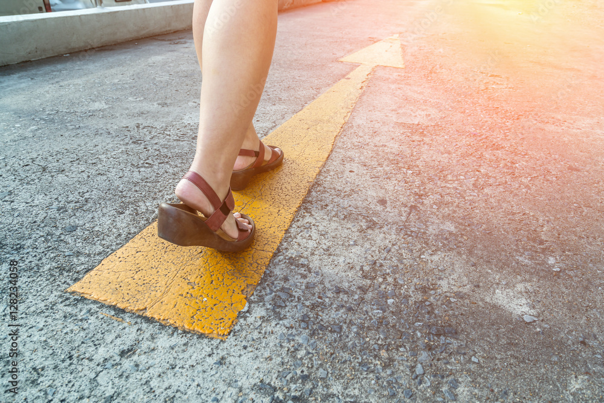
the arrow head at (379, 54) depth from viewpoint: 113.9 in
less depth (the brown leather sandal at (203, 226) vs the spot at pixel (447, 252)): The brown leather sandal at (203, 226)
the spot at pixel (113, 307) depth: 31.7 in
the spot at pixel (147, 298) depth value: 32.7 in
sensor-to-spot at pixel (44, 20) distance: 95.5 in
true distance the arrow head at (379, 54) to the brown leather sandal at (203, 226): 95.7 in
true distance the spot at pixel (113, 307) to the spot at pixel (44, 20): 92.2 in
